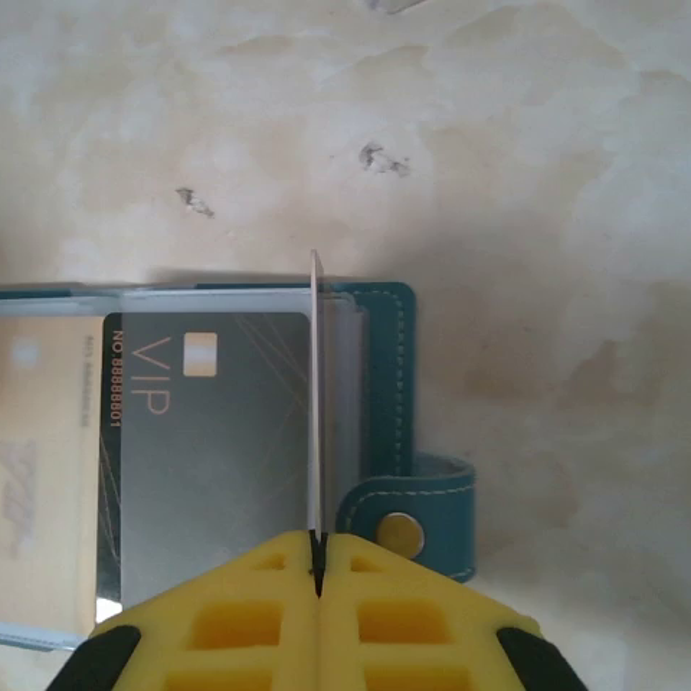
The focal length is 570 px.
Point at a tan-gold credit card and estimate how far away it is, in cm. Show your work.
Pixel: (22, 375)
Edge pixels: (13, 624), (25, 317)
Apparent size = √((25 - 13)² + (624 - 317)²) = 307 px
Physical size ≈ 8.6 cm
Distance from the camera = focal length · physical size / apparent size = 570 · 8.6 / 307 = 16.0 cm
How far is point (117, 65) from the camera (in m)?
0.169
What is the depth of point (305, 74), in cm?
15.4
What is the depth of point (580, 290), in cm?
13.3
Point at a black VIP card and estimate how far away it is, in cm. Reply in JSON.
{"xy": [205, 389], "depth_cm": 14.1}
